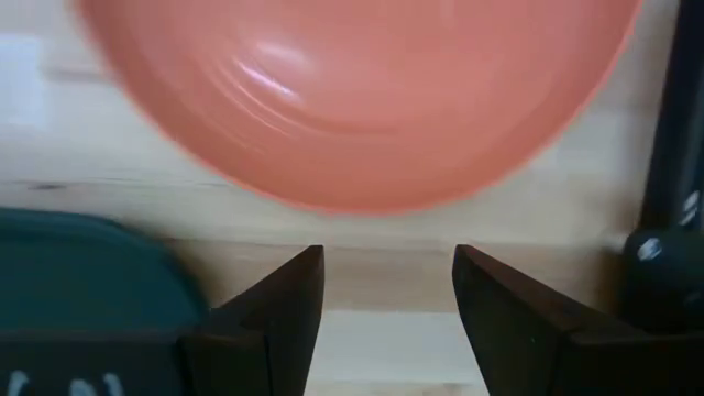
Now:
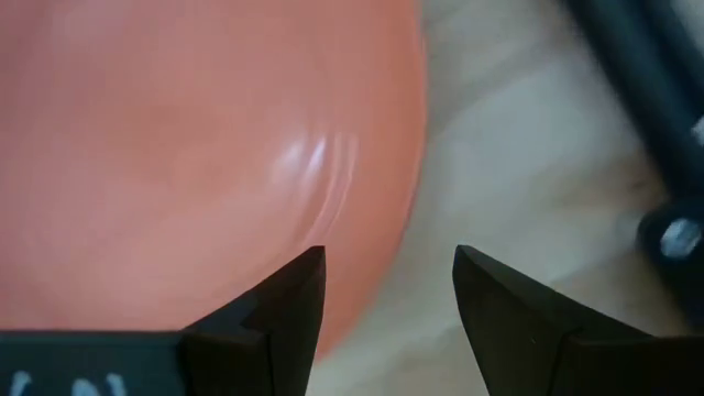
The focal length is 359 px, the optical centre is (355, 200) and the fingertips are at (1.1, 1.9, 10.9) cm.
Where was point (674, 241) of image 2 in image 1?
[648, 250]
